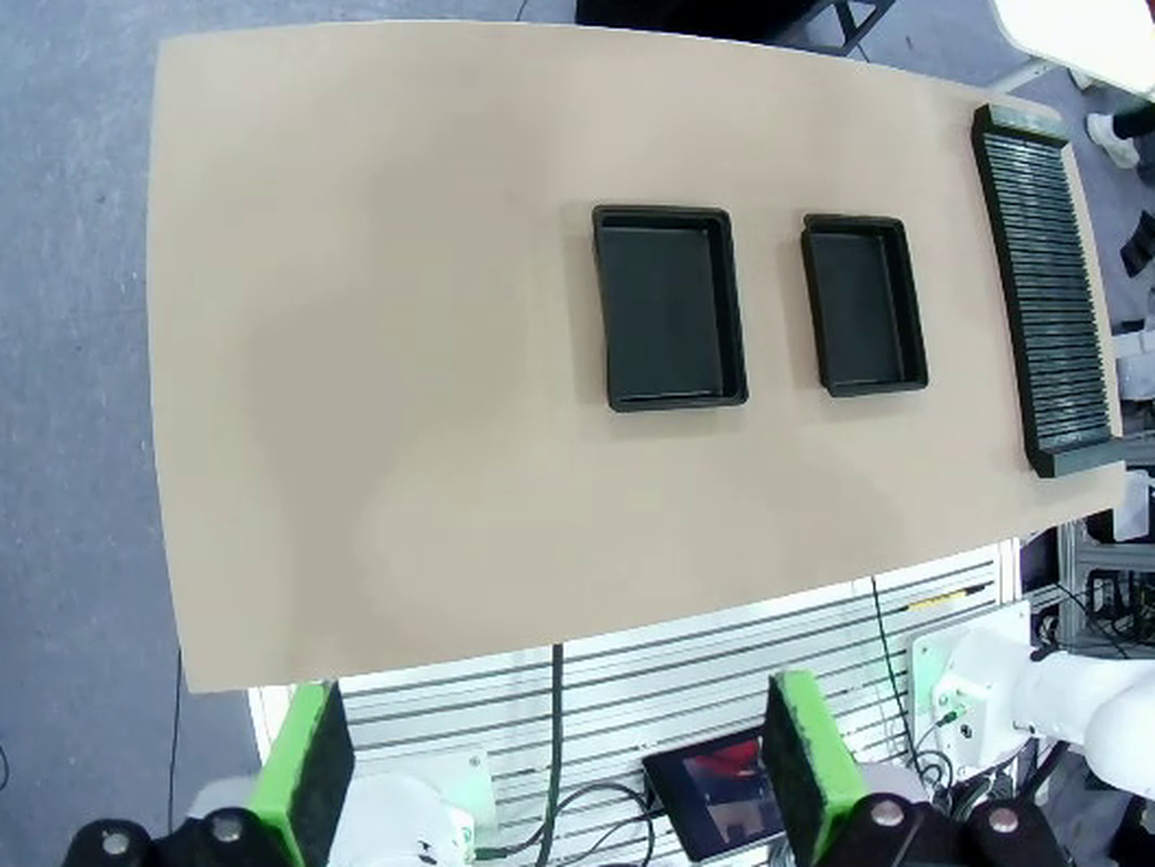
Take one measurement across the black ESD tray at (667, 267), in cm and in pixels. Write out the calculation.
Real size ≈ 18.9 cm
Edges: (661, 207), (679, 407)
Size in the image = √((679 − 661)² + (407 − 207)²) = 201 px
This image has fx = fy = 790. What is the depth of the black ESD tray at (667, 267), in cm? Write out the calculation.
Depth = focal length × real size / size in the image = 790 × 18.9 / 201 = 74.3 cm
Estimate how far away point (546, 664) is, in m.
0.820
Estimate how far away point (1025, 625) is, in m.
1.019
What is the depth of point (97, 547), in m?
1.342
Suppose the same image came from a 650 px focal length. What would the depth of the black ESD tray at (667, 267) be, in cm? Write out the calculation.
Depth = focal length × real size / size in the image = 650 × 18.9 / 201 = 61.1 cm
